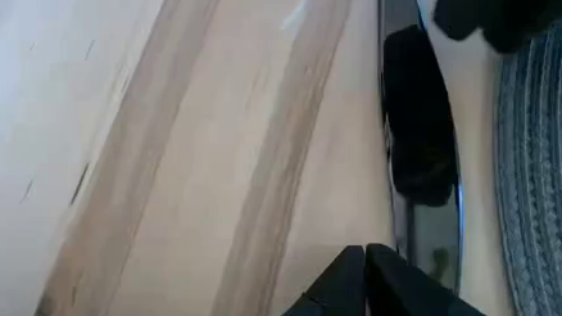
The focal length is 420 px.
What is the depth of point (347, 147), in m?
0.109
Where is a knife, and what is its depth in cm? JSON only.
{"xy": [420, 135], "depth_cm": 11.1}
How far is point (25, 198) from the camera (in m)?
0.106
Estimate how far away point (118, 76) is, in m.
0.114
